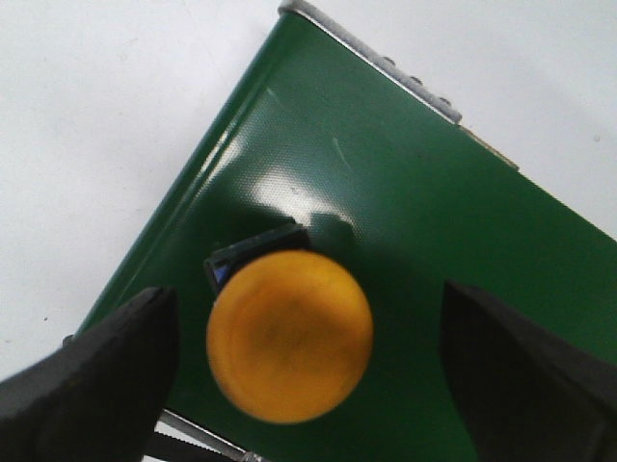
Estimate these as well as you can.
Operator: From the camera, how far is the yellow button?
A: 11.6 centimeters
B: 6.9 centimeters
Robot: A
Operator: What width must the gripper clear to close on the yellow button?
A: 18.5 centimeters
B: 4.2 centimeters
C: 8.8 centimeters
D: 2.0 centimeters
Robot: B
